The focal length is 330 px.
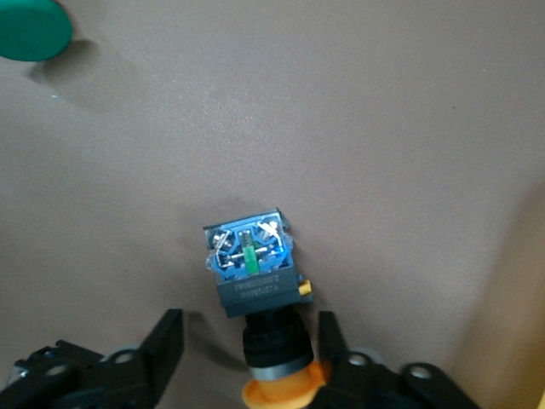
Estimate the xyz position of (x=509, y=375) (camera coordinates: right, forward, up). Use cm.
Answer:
(11.2, 15.6, -8.1)

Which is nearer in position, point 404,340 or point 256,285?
point 256,285

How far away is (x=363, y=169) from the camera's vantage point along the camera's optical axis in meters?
0.164

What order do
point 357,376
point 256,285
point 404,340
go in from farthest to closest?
1. point 404,340
2. point 256,285
3. point 357,376

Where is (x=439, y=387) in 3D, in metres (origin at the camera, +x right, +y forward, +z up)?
(0.049, 0.097, -0.054)

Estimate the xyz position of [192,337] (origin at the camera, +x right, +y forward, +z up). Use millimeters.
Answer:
(-41, 164, -66)

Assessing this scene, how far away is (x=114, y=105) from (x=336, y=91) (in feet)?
0.372

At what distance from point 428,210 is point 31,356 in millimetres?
197

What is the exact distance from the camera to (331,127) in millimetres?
165

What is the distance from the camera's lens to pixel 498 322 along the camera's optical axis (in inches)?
6.22

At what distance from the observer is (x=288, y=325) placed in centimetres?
13.8

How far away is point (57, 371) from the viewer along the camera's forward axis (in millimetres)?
103

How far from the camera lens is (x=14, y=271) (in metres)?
0.167

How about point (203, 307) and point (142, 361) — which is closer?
point (142, 361)

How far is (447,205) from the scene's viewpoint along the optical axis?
0.531 feet

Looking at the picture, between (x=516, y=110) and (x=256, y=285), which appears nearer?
(x=256, y=285)

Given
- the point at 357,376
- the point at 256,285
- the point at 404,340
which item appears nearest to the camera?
the point at 357,376

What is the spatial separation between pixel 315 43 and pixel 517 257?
145 millimetres

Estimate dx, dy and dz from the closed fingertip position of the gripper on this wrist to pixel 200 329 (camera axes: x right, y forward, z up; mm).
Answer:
(-26, 0, -2)

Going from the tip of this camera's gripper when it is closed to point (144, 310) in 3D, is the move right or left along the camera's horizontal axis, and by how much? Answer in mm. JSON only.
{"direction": "left", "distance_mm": 55}

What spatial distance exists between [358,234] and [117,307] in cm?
12.6

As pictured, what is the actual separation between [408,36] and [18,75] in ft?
0.660

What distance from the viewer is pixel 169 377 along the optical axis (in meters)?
0.137

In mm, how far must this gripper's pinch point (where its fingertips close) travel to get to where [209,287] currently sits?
29

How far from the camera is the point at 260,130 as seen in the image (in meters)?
0.166
